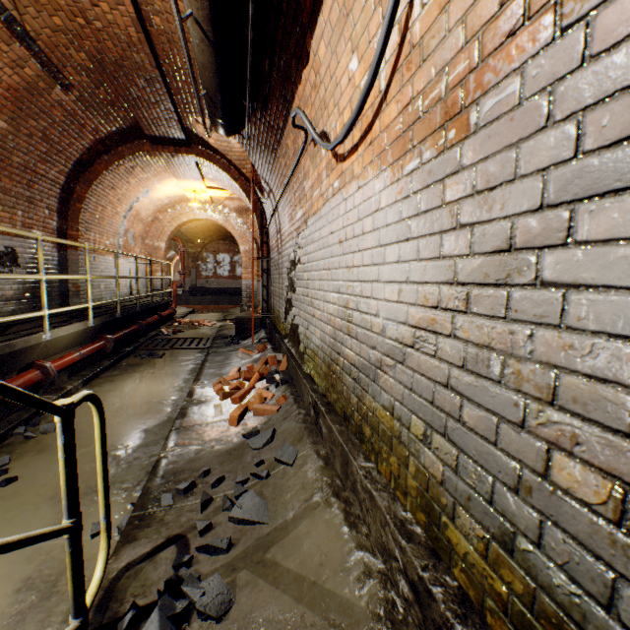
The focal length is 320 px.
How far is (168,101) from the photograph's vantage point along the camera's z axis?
5449mm

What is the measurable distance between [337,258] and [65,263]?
294 inches

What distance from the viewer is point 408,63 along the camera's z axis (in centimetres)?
130

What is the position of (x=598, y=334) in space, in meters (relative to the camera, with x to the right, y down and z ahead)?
(0.58, 0.04, 0.65)

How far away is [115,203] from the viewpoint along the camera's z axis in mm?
9000

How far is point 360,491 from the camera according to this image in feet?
5.52

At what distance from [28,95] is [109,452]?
17.4ft

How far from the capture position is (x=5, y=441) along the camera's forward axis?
327cm

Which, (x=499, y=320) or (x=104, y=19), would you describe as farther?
(x=104, y=19)

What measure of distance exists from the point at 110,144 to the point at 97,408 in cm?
751

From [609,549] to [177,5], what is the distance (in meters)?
3.30

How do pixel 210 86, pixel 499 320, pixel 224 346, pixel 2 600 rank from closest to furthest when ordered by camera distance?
1. pixel 499 320
2. pixel 2 600
3. pixel 210 86
4. pixel 224 346

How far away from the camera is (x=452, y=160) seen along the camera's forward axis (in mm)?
1068

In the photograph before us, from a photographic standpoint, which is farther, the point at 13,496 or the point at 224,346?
the point at 224,346

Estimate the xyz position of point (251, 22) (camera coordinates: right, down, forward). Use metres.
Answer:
(-0.45, -2.07, 2.22)

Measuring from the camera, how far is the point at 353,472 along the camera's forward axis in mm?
1784

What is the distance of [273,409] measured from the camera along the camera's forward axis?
3219 mm

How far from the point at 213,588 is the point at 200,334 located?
28.7ft

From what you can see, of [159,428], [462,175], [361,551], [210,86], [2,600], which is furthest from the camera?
[159,428]

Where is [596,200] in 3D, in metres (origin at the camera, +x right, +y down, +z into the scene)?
(0.57, -0.23, 0.64)

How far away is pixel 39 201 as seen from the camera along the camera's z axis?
19.8 ft

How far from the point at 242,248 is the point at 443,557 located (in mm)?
13630

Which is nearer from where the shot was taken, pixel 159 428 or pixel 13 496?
pixel 13 496
